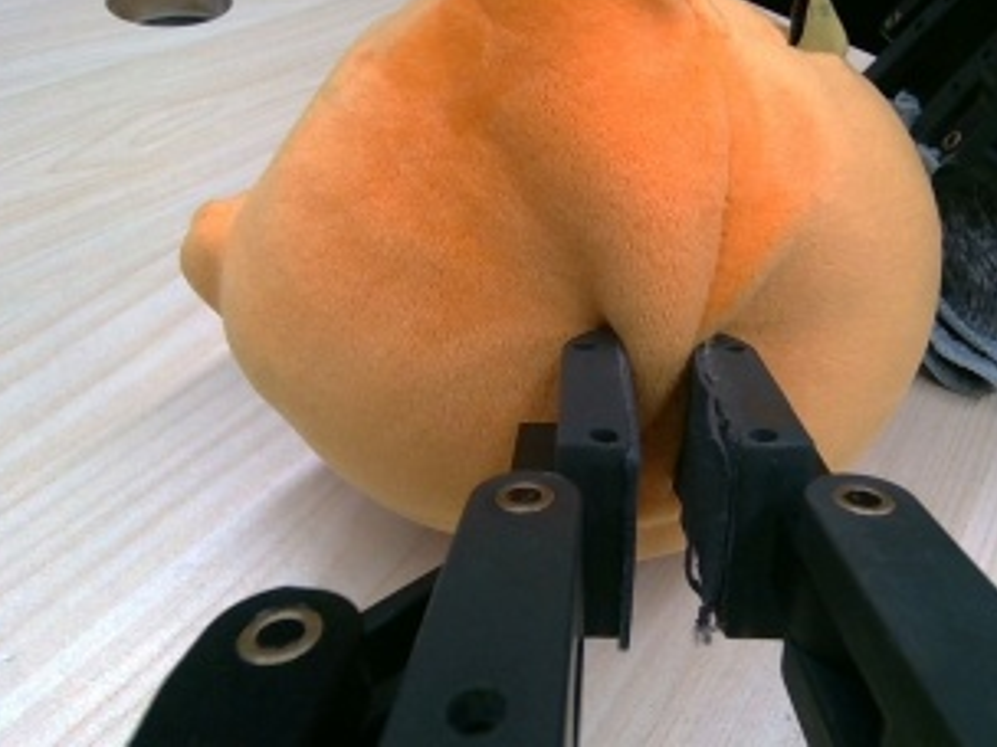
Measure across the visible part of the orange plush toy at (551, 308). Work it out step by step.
Physical span ≈ 10.1 cm
Edges: (374, 497), (794, 51)
Span in pixels = √((794 - 374)² + (497 - 51)²) = 613 px
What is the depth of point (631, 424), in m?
0.081
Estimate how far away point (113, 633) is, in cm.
14.4
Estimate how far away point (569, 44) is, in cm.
9.1
